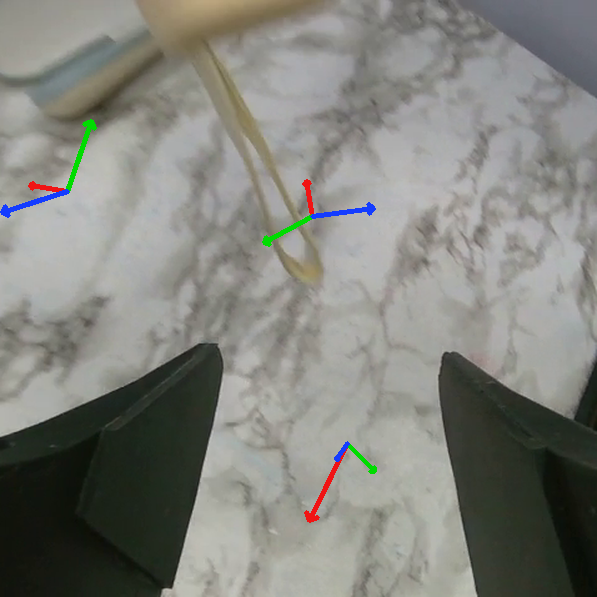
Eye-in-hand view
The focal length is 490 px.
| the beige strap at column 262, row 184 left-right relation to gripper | left |
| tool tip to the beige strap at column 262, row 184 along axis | 28.8 centimeters |
